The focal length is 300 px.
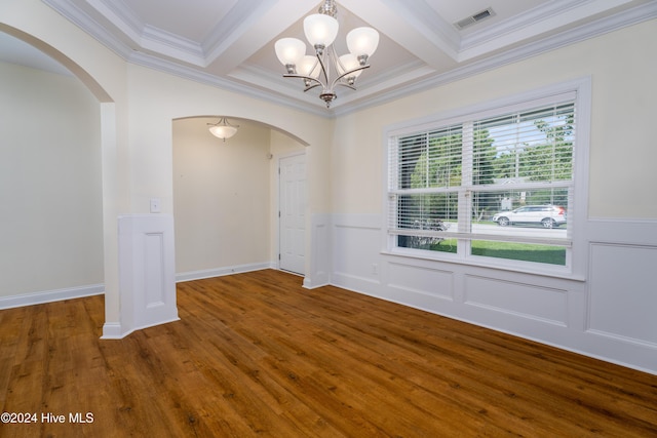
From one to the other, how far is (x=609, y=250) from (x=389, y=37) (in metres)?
2.66

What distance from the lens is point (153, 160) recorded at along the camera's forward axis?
3146 millimetres

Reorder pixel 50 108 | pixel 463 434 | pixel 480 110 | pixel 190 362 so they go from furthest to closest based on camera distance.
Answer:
pixel 50 108, pixel 480 110, pixel 190 362, pixel 463 434

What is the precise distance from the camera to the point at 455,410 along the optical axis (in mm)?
1888

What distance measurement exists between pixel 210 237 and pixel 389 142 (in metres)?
3.50

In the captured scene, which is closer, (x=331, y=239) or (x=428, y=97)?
(x=428, y=97)

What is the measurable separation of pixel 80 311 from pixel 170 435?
9.51 feet

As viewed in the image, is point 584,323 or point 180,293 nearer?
point 584,323

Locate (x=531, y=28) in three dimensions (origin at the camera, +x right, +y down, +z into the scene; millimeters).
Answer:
(1837, -1730, 2682)

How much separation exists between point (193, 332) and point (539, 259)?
3.60 meters

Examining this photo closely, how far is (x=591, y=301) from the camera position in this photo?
258cm

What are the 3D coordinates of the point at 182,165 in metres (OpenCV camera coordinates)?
(-2.47, -0.90, 4.99)

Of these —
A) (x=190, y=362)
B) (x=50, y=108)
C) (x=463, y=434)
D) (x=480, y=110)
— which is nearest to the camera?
(x=463, y=434)

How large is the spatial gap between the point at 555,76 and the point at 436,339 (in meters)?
2.71

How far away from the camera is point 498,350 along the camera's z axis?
2680mm

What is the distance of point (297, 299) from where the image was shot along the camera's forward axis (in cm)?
414

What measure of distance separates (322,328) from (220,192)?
3.41m

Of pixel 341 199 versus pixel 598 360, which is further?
pixel 341 199

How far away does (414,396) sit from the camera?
203 cm

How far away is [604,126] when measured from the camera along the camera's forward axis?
8.21 ft

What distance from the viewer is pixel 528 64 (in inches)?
114

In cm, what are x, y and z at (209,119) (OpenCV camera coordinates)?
(-209, -175, 521)

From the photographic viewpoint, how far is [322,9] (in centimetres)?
210
